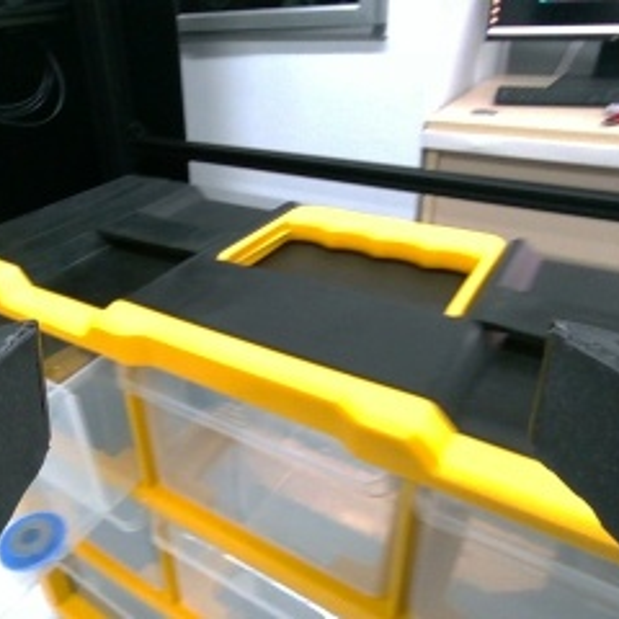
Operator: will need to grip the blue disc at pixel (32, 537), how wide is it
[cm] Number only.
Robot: 2.6
